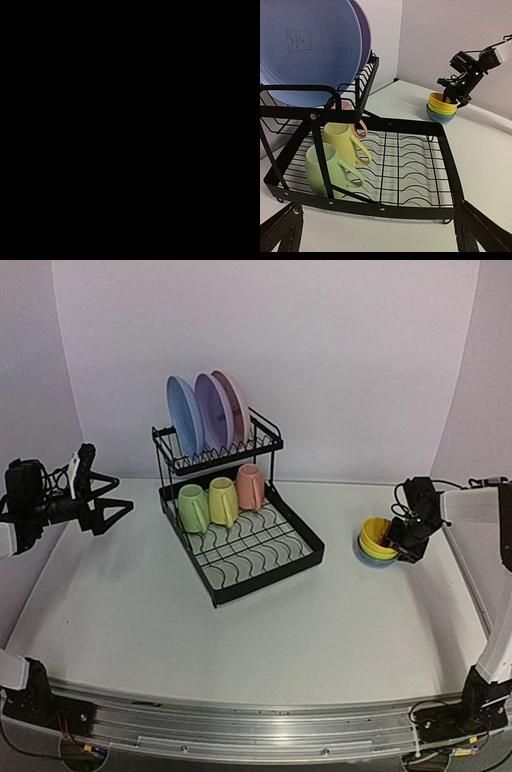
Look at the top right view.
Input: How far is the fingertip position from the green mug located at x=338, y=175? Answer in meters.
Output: Around 0.238 meters to the green mug located at x=338, y=175.
